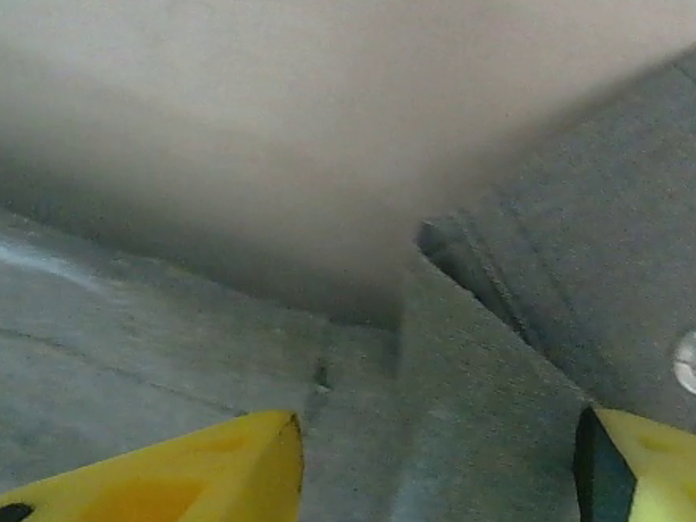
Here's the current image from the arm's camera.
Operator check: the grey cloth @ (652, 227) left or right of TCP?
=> right
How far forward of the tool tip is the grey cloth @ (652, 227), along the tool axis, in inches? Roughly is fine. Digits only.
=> 1
